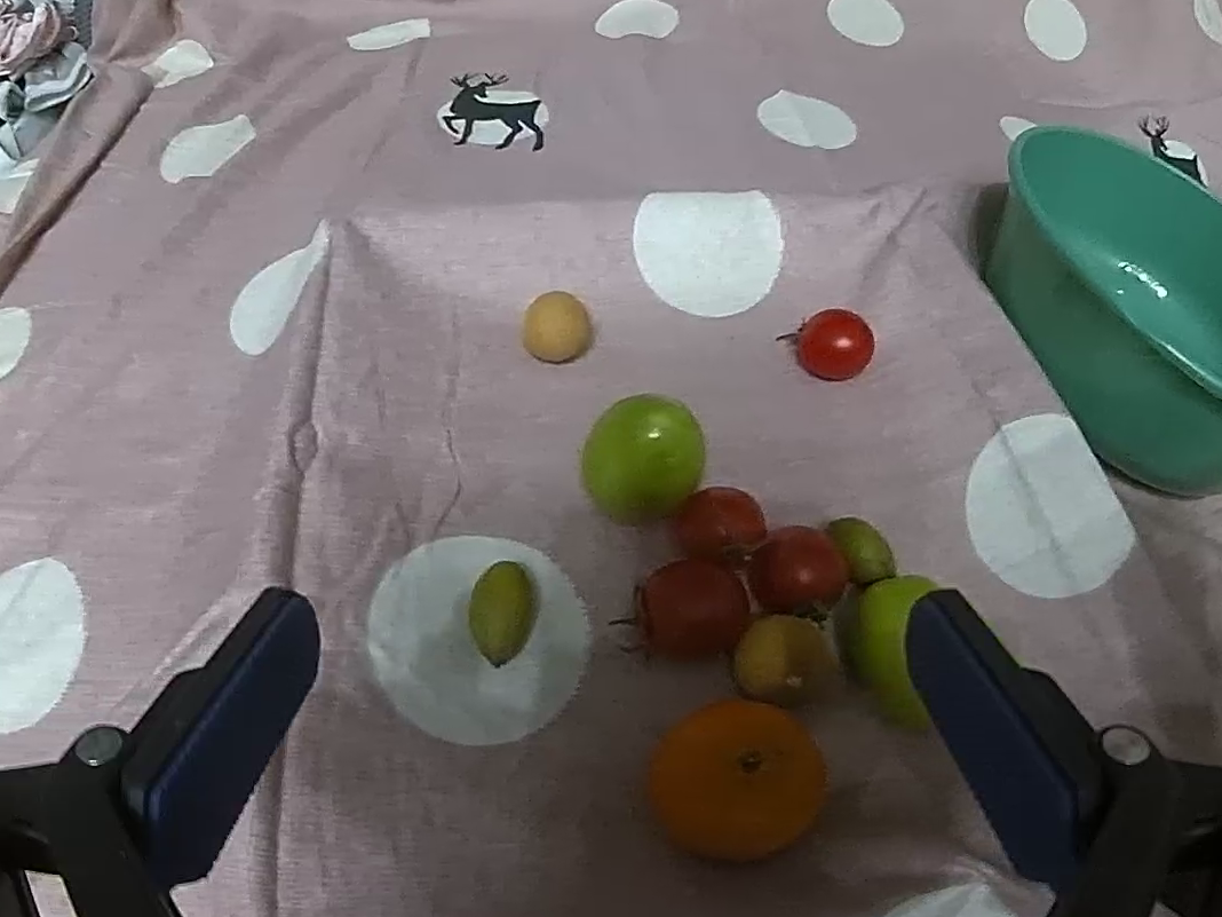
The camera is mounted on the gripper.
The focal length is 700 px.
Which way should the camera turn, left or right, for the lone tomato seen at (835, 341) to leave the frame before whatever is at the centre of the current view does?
left

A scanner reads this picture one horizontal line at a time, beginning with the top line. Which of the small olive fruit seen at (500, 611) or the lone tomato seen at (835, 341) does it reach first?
the lone tomato

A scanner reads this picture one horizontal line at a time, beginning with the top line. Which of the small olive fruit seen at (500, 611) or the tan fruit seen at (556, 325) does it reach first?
the tan fruit

